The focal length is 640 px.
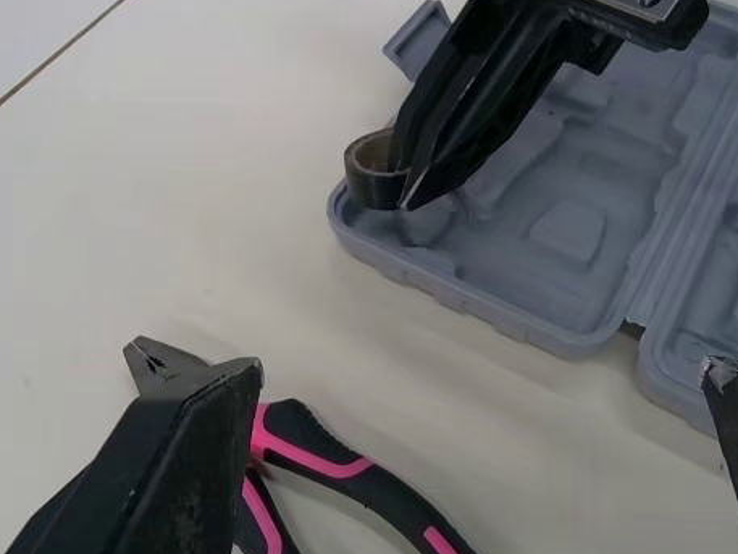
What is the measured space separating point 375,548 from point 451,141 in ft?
0.432

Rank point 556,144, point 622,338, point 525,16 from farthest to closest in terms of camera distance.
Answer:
1. point 556,144
2. point 622,338
3. point 525,16

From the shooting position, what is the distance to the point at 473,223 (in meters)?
0.254

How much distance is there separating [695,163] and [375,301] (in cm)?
14.0

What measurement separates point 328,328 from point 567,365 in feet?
0.297

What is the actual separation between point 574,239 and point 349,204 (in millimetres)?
90

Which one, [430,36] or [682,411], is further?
[430,36]

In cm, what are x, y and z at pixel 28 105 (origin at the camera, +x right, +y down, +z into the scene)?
(-16.9, -8.5, 33.7)

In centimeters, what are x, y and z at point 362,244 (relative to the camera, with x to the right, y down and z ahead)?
(-0.2, -1.2, 24.4)

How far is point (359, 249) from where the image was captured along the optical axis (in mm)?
248

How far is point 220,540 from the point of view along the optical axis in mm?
82

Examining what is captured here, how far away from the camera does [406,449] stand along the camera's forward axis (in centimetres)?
21.7

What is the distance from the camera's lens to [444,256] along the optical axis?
0.244m

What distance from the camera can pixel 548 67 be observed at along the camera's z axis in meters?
0.198

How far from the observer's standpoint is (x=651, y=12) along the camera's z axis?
0.507 ft

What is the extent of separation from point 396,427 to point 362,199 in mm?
80

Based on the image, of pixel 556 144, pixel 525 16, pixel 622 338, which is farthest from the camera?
pixel 556 144

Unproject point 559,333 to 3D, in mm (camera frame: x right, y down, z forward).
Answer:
(66, 19, 213)

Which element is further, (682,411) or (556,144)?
(556,144)

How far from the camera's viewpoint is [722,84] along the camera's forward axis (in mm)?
269

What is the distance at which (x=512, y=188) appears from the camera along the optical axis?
0.262m

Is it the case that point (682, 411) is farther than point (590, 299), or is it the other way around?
point (590, 299)

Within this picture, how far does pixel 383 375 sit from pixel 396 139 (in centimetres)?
8.4
